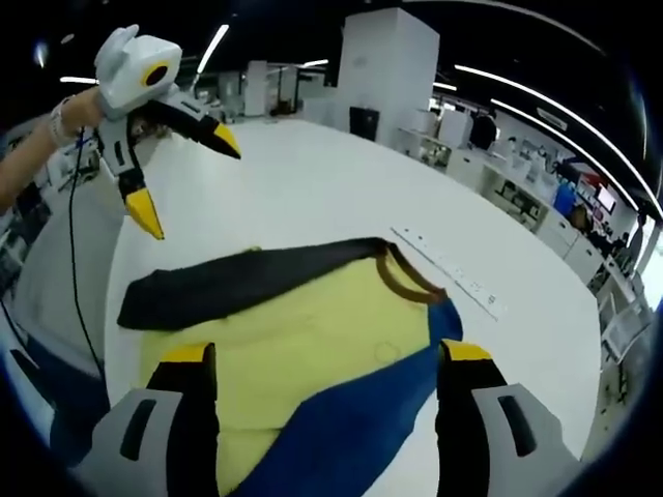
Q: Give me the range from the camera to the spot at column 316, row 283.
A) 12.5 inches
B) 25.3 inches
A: A) 12.5 inches
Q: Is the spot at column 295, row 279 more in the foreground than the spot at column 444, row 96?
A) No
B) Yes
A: B) Yes
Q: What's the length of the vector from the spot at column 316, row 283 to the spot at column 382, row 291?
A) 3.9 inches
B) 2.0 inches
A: A) 3.9 inches
